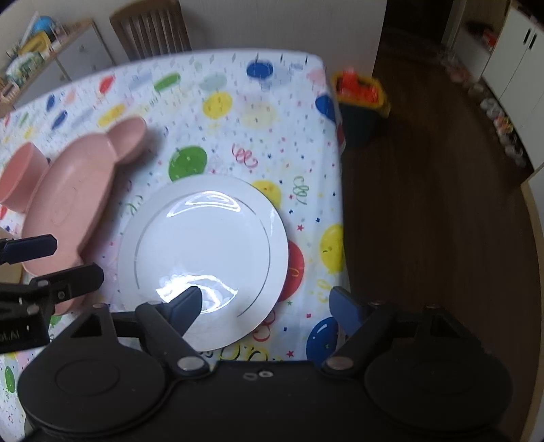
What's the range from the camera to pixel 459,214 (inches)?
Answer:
38.3 inches
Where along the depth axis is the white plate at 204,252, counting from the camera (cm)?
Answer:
21.5 centimetres
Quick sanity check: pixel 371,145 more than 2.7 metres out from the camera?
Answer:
No
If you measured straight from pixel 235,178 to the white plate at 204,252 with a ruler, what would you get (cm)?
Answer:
7.3 centimetres
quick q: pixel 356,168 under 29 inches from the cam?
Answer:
No
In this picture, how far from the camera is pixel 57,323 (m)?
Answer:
0.197 metres
